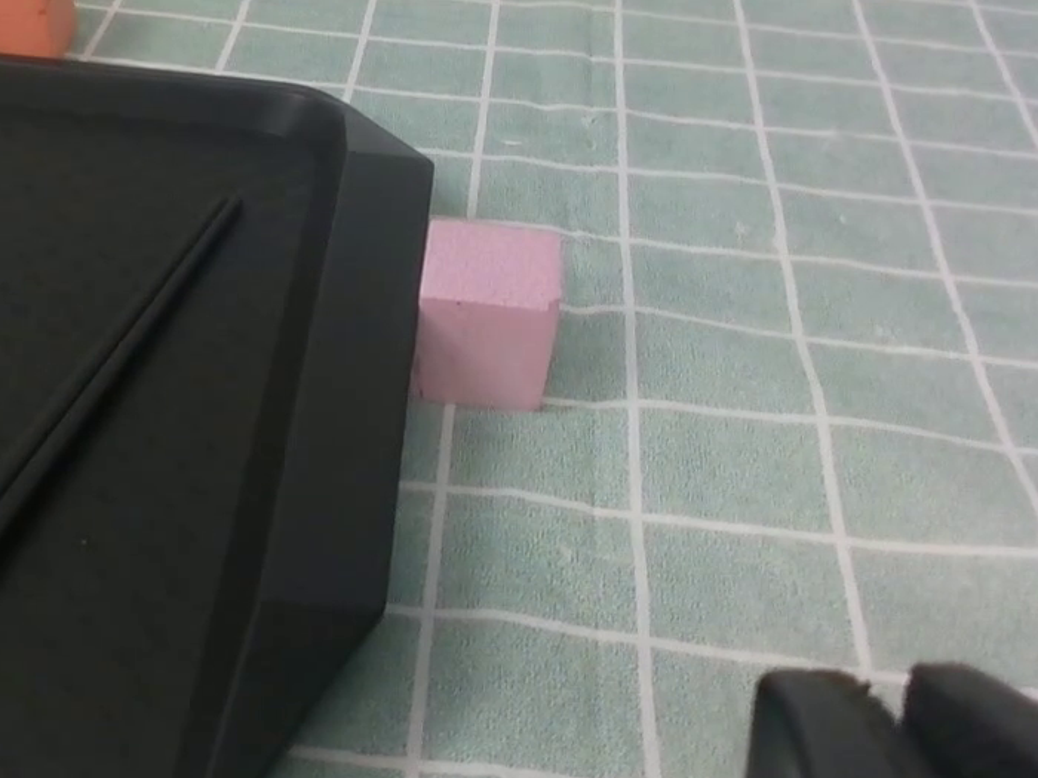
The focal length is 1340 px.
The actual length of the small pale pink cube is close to 4.7 centimetres.
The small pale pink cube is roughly 3.3 centimetres across.
